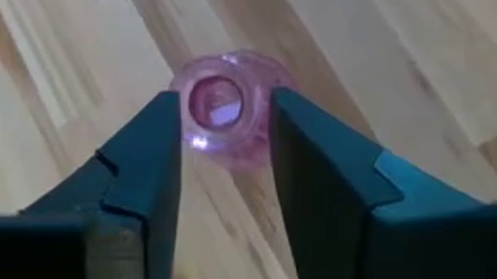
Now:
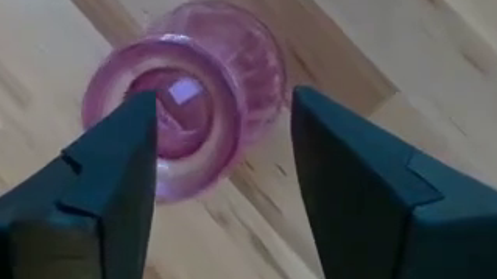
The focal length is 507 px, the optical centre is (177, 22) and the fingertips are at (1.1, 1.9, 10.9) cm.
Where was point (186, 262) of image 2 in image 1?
[195, 257]
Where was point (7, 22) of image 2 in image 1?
[98, 39]
